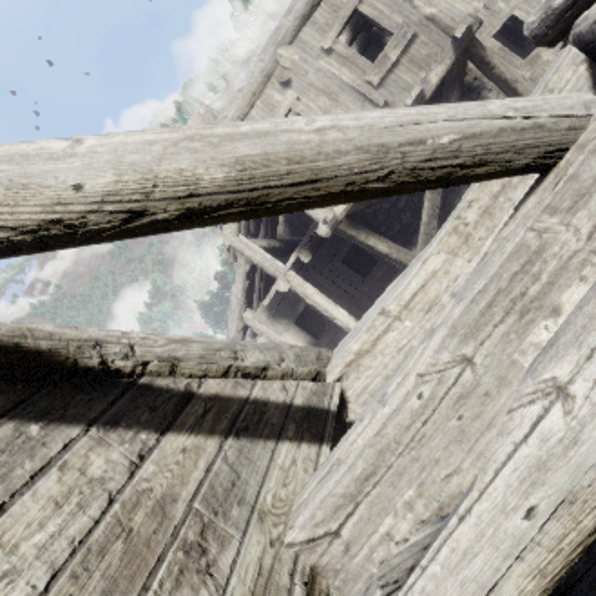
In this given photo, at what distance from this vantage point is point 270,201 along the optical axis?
2.68m

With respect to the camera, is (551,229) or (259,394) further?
(259,394)

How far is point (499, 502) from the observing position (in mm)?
1724

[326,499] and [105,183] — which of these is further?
[326,499]

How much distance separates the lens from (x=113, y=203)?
2456mm

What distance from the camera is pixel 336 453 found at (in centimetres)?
380

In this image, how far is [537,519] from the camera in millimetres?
1674

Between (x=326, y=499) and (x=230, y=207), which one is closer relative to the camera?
(x=230, y=207)

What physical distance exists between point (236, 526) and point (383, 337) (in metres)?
2.80

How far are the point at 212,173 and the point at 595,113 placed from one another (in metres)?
2.17

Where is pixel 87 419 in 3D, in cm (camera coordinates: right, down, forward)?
(-117, 66, 358)

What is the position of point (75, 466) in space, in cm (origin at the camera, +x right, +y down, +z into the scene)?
(-111, 83, 324)

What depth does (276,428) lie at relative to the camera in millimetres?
4632

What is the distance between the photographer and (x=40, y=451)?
320cm

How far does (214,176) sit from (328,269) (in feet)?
48.5

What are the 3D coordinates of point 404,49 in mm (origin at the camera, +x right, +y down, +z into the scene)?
(2131, -4955, 10908)

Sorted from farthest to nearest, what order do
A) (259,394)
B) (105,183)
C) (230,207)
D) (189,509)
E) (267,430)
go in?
(259,394) > (267,430) > (189,509) > (230,207) > (105,183)

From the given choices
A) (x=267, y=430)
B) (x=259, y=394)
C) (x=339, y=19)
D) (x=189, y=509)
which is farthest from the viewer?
(x=339, y=19)

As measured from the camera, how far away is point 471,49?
1080 cm

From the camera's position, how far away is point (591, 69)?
491cm

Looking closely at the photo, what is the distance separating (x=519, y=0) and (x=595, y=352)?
1336 cm

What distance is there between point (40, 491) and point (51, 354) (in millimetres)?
915

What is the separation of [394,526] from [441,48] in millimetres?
9870
